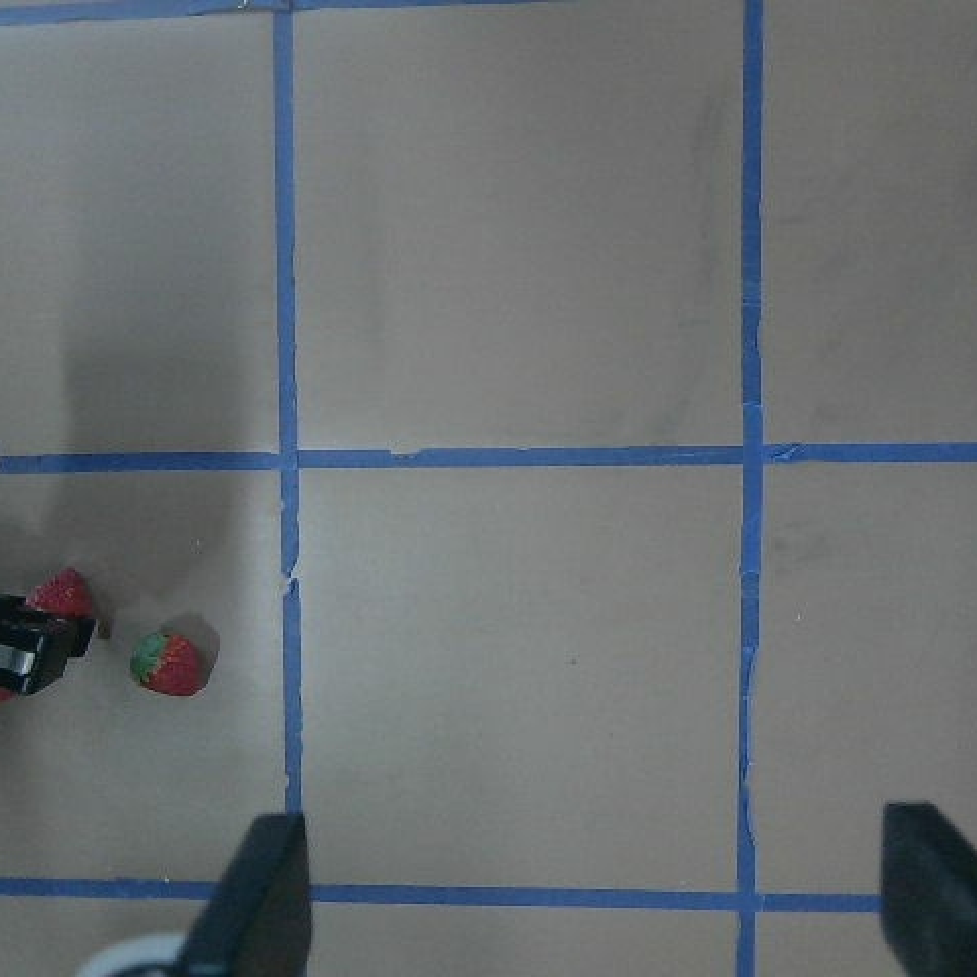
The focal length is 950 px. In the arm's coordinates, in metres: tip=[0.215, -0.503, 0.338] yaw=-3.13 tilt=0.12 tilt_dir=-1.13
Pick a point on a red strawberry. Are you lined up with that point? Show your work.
Red strawberry: at (163, 662)
Going straight down, the gripper lands at: (581, 605)
Offset right in the image ≈ -0.212 m
Offset up in the image ≈ -0.023 m
Image right, in the arm's axes = (cos(yaw), sin(yaw)) = (cos(-3.13), sin(-3.13)) = (-1.000, -0.012)
Image up, in the arm's axes = (-sin(yaw), cos(yaw)) = (0.012, -1.000)
Move = offset right × image right + offset up × image up = -0.212 × (-1.000, -0.012) + (-0.023) × (0.012, -1.000) = (0.212, 0.026) m
Goal = tip + move = (0.215, -0.503) + (0.212, 0.026) = (0.427, -0.477) m
Length of the move = √(0.212² + 0.026²) = 0.214 m
Lined up (within 0.02 m)? 0.214 ≥ 0.02, so no
